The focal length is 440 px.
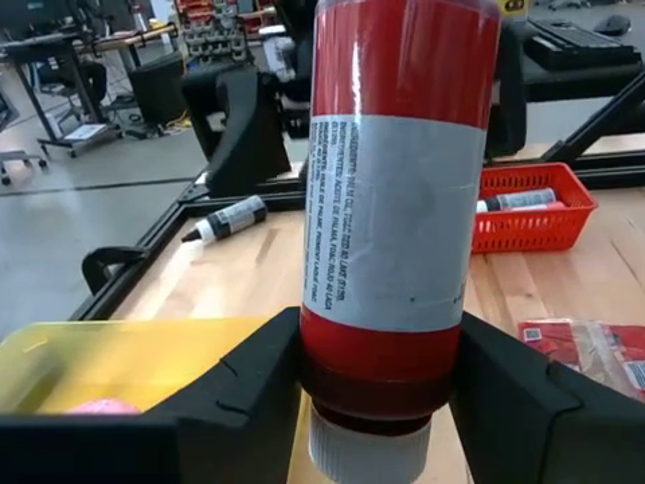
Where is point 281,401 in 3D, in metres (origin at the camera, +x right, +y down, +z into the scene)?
(-0.007, 0.028, 0.075)

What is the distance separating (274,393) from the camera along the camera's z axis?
0.228 feet

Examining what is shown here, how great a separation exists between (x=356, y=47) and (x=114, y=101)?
17.712 ft

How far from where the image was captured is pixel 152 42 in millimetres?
5077

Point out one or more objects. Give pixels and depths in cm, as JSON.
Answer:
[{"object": "bottle", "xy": [401, 202], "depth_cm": 7.3}]

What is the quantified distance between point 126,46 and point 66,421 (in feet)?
17.74

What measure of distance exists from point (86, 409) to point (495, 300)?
362 mm

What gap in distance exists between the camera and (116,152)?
13.686ft

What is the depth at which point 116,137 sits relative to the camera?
14.985 ft

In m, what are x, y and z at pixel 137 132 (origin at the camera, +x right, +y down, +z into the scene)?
(-1.870, -1.109, 4.450)

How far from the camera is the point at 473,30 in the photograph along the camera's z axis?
0.07 meters

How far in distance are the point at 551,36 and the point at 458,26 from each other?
1040mm

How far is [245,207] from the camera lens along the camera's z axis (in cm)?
60.0

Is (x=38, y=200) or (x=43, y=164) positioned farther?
(x=43, y=164)

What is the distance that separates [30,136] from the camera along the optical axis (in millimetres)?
4700

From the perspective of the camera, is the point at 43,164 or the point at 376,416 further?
the point at 43,164

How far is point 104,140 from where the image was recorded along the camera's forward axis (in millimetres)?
4542

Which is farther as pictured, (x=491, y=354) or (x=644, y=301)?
(x=644, y=301)
